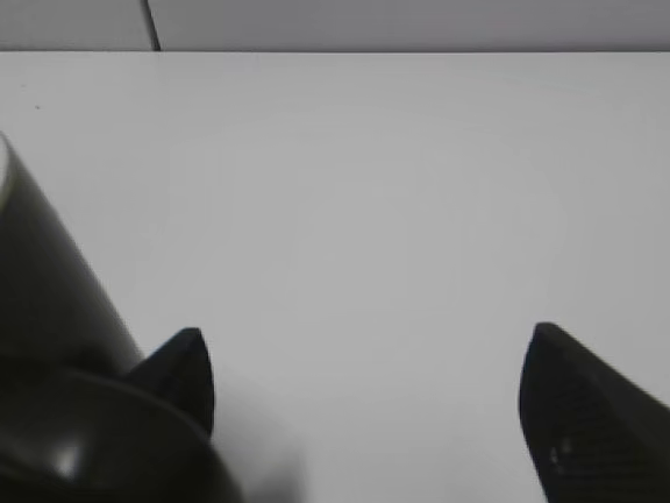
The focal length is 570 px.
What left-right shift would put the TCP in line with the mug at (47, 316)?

4.6 centimetres left

